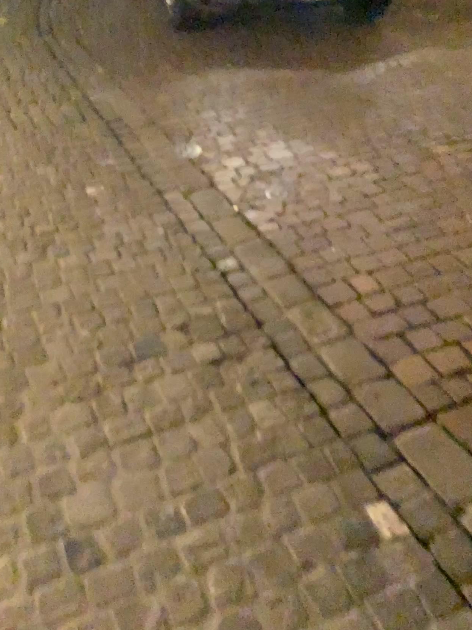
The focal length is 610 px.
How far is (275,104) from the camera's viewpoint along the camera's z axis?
3799 millimetres

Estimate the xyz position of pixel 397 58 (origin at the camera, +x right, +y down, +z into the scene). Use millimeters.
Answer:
(1244, -1969, 4643)

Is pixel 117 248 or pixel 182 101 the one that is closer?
pixel 117 248

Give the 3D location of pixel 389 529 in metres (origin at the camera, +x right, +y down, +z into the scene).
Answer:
(0.35, 0.49, 1.41)

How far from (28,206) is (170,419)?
1504 mm

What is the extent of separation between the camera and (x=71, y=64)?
15.4 ft

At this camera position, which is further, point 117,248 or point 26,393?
point 117,248

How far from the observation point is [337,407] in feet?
5.63

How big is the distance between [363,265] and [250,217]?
58 cm

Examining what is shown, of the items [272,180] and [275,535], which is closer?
[275,535]

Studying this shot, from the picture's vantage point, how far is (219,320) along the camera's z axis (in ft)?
6.68

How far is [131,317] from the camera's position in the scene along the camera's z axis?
2.03m

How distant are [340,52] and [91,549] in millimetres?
4460

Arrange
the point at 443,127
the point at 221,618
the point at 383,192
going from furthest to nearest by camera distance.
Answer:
the point at 443,127 > the point at 383,192 > the point at 221,618

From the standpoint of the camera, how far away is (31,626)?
121cm

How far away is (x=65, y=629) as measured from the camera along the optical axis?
1203 millimetres

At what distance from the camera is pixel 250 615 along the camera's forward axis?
1240 millimetres

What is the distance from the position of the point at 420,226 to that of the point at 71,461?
1687mm

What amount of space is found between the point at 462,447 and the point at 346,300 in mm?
687

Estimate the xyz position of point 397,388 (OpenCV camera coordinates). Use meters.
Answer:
(0.47, 0.21, 1.77)

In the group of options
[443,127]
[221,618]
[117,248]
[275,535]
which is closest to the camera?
[221,618]

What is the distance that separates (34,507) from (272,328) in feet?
3.02

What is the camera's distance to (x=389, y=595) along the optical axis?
1279 mm
